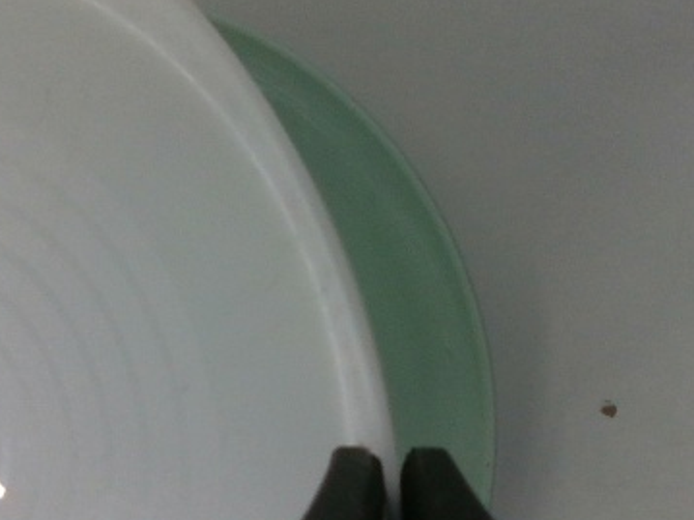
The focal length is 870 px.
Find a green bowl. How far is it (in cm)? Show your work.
Position in the image: (383, 211)
Edges: (306, 67), (488, 496)
Size in the image = √((488 − 306)² + (496 − 67)²) = 466 px
Real size ≈ 10.2 cm
Distance = focal length × real size ÷ size in the image = 870 × 10.2 ÷ 466 = 19.0 cm
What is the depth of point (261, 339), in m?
0.123
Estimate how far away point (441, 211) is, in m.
0.190
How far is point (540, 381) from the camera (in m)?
0.186
